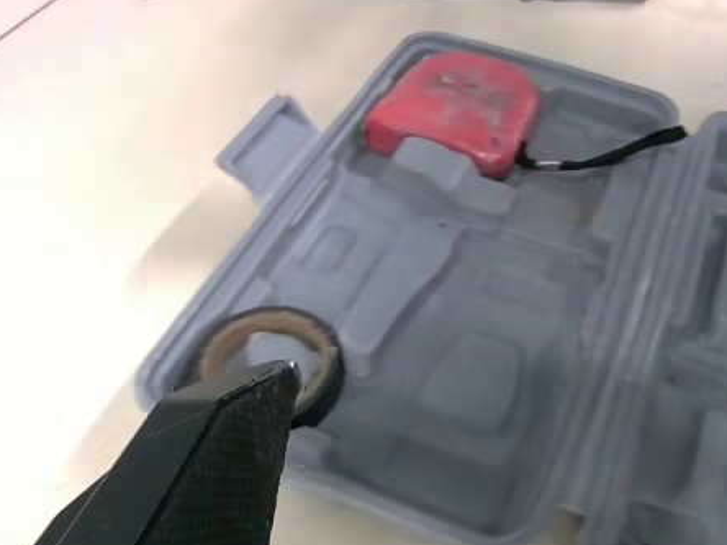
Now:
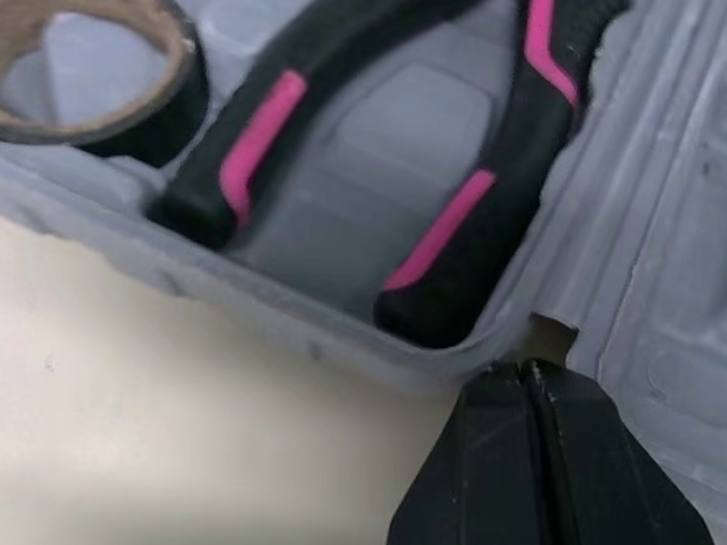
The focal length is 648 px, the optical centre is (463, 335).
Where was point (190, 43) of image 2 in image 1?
[335, 349]
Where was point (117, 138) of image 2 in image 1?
[300, 415]
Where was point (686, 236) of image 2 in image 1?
[654, 437]
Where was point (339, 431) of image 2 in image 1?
out of view
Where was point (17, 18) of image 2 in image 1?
[232, 343]
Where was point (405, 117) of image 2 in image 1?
[466, 374]
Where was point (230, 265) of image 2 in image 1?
[377, 495]
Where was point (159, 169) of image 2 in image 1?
[322, 429]
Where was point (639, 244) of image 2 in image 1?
[619, 452]
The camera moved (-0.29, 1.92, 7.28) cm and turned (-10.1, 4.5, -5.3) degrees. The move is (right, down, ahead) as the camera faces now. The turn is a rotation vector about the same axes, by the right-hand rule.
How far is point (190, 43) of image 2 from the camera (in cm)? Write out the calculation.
Match in image 1: (335, 349)
Lens distortion: small
With the camera's turn undone = (335, 349) rotated by (10.1, -4.5, 5.3) degrees = (284, 218)
Parallax in y = 218 - 43 = 175 px
Pixels from centre = 218 - 335 = -117 px
Depth = (focal length * move down - pixels from centre * move ahead) / parallax = (648 * 1.92 - (-117) * 7.28) / 175 = (1244.16 - (-851.76)) / 175 = 2095.92 / 175 = 12.0 cm
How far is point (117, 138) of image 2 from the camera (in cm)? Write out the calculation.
Match in image 1: (300, 415)
Lens distortion: small
With the camera's turn undone = (300, 415) rotated by (10.1, -4.5, 5.3) degrees = (244, 283)
Parallax in y = 283 - 138 = 145 px
Pixels from centre = 283 - 335 = -52 px
Depth = (focal length * move down - pixels from centre * move ahead) / parallax = (648 * 1.92 - (-52) * 7.28) / 145 = (1244.16 - (-378.56)) / 145 = 1622.72 / 145 = 11.2 cm
